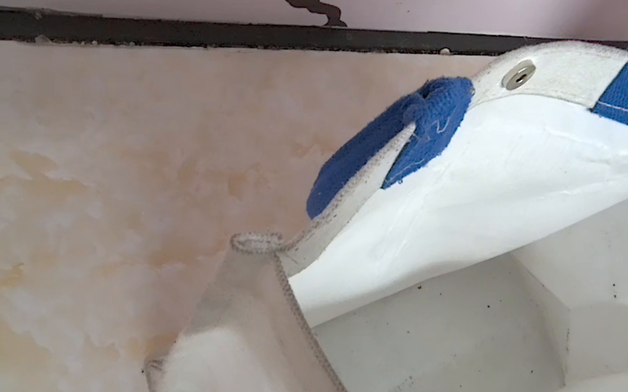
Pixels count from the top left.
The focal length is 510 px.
Query: Going by depth from the camera, is the point at (606,74) the nearer one relative to the point at (473,33)?
Result: yep
Query: Which is the closer of the two, the point at (280,137) or the point at (405,72)? Tell me briefly.
Result: The point at (280,137).
Query: is the point at (93,141) more distant from the lens than the point at (465,289)
Result: nope
Query: Tell me how far into the scene the point at (22,192) sits, measured from the camera. Report lengths in centimeters. Answer in a sentence.
Result: It's 34.1 cm away.
Query: How distant is the point at (473,33) from the point at (280,137) (centimeters)? Tell me briefly.
Result: roughly 31.3 cm
Query: Taking depth into account, what's the distance between the point at (465,289) and the point at (93,141) (centimeters)? Tell me briefly.
Result: Roughly 31.0 cm.
